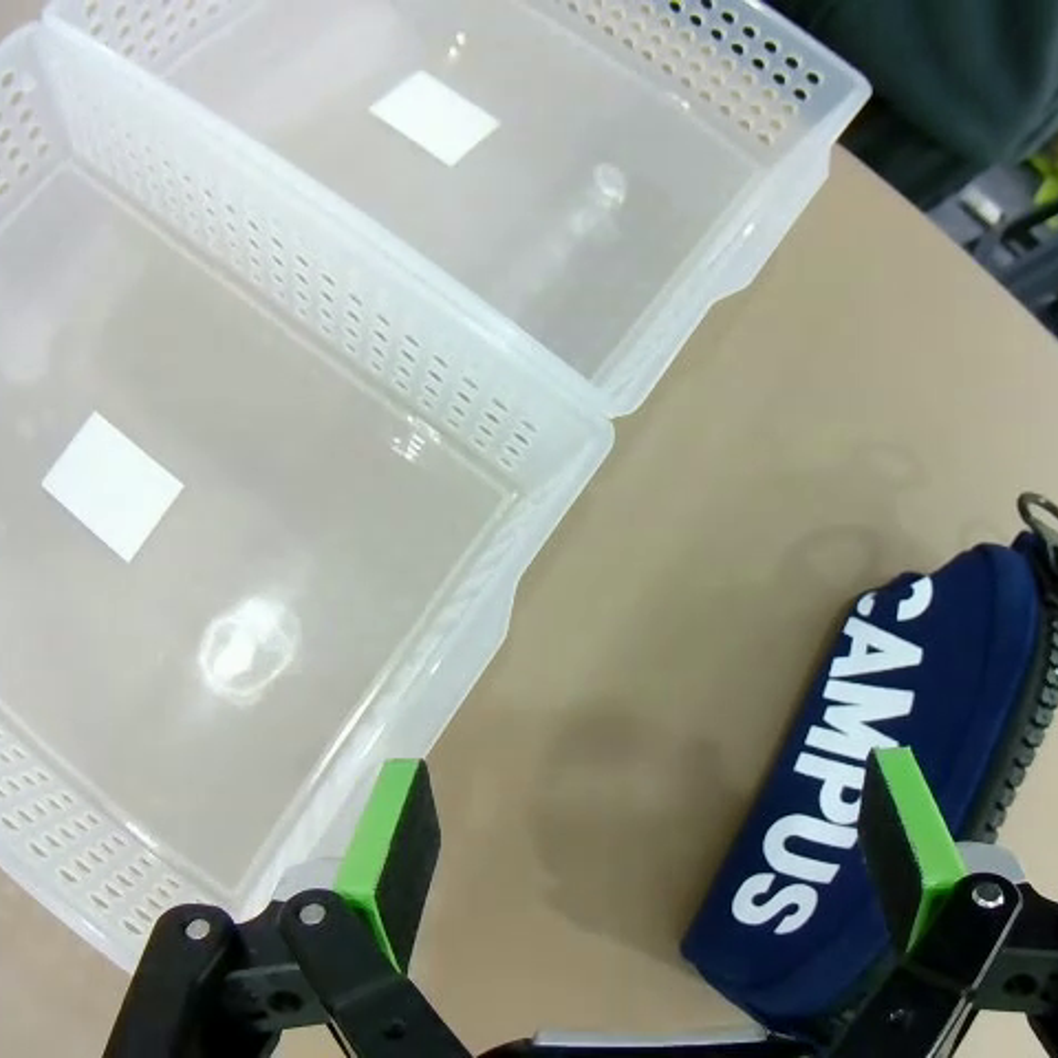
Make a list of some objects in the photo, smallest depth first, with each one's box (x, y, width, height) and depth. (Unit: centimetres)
- white square paper: [42, 412, 141, 150]; 24.6 cm
- white square paper: [370, 71, 128, 94]; 31.6 cm
- white plastic basket: [48, 0, 820, 414]; 33.5 cm

